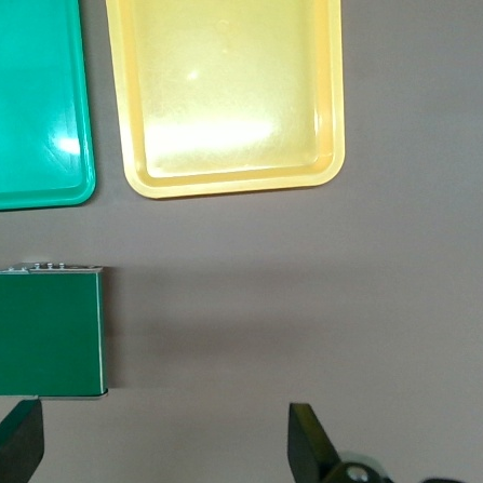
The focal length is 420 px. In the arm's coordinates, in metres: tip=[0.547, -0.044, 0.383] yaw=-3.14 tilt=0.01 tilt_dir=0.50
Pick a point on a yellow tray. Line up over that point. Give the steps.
Yellow tray: at (229, 85)
Going straight down, the gripper lands at: (188, 271)
Gap right in the image ≈ 0.053 m
Gap up in the image ≈ 0.230 m
Image right, in the arm's axes = (cos(yaw), sin(yaw)) = (cos(-3.14), sin(-3.14)) = (-1.000, -0.002)
Image up, in the arm's axes = (-sin(yaw), cos(yaw)) = (0.002, -1.000)
Move = gap right × image right + gap up × image up = 0.053 × (-1.000, -0.002) + 0.230 × (0.002, -1.000) = (-0.053, -0.230) m
Target = tip + move = (0.547, -0.044) + (-0.053, -0.230) = (0.494, -0.274) m
Length of the move = √((-0.053)² + (-0.230)²) = 0.236 m
Lined up before moving (within 0.02 m)? 0.236 ≥ 0.02, so no
